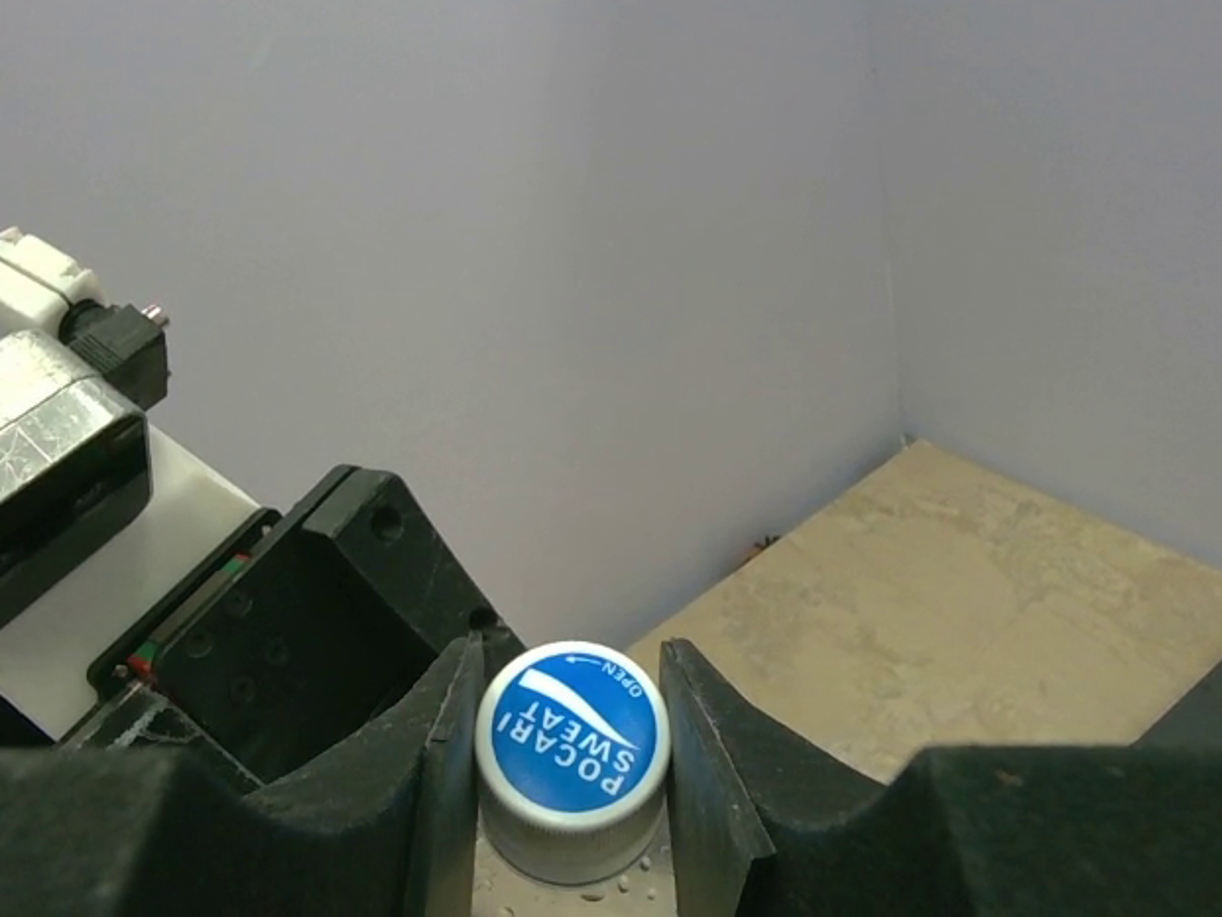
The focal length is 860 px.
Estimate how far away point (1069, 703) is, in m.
0.64
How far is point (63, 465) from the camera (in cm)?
13.5
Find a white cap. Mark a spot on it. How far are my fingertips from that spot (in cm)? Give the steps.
Where the fingertips would meet: pixel (576, 664), depth ≈ 14.6 cm
White cap: pixel (571, 721), depth ≈ 10.8 cm
Ahead = object depth - fingertip depth = 10.8 - 14.6 = -3.8 cm
Right of the fingertips ≈ 0.0 cm
Down from the fingertips ≈ -0.2 cm
Distance = √(ahead² + right² + down²) = √((-3.8)² + 0.0² + (-0.2)²) = 3.8 cm
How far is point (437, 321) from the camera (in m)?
0.63
